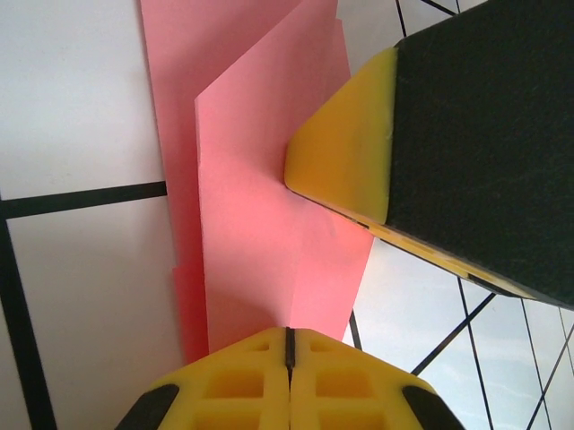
Query: How far left or right, up or down, and forward or back must the fingertips move to reach the pink paper @ (301, 257)? Round it.
Result: 0.00 metres to the right, 0.01 metres up, 0.03 metres forward
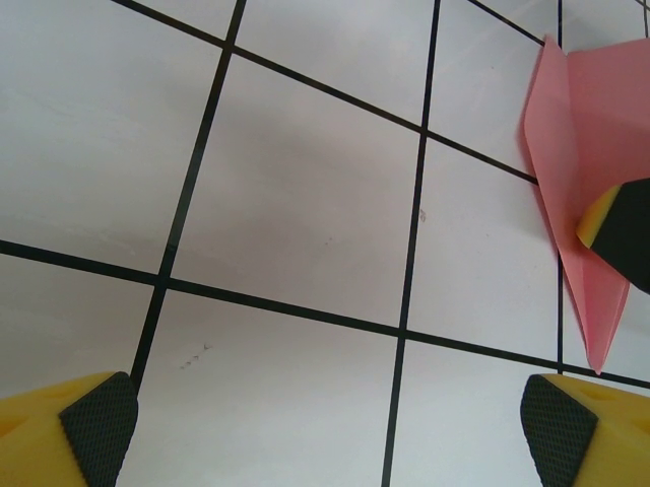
Query: How far left or right, up or down, and forward or back must the fingertips move to reach the pink paper @ (587, 109)?
(A) 0.17 metres to the right, 0.04 metres down, 0.20 metres forward
(B) 0.17 metres to the left, 0.04 metres up, 0.20 metres forward
(C) 0.17 metres to the left, 0.04 metres down, 0.20 metres forward
(D) 0.17 metres to the right, 0.04 metres up, 0.20 metres forward
Result: (D)
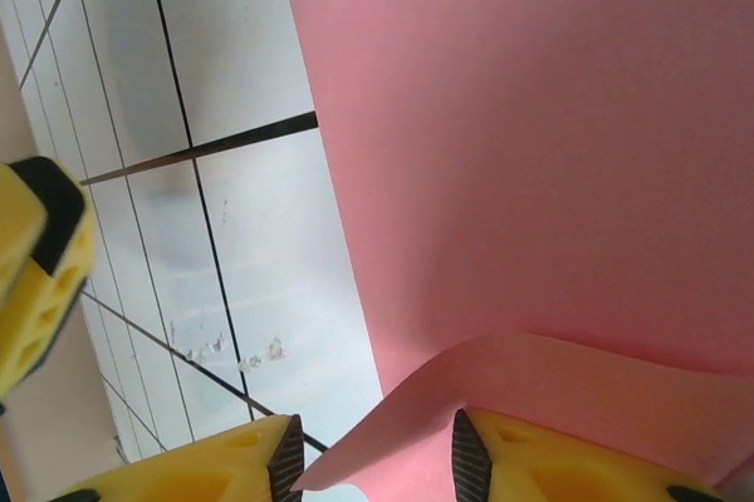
Query: How far left or right, up or down, and forward or back must the fingertips move to reach the pink paper @ (628, 405)?
(A) 0.04 metres to the left, 0.02 metres up, 0.01 metres back
(B) 0.04 metres to the right, 0.02 metres up, 0.01 metres back
(C) 0.04 metres to the right, 0.02 metres down, 0.01 metres back
(D) 0.04 metres to the left, 0.02 metres down, 0.01 metres back
Result: (B)
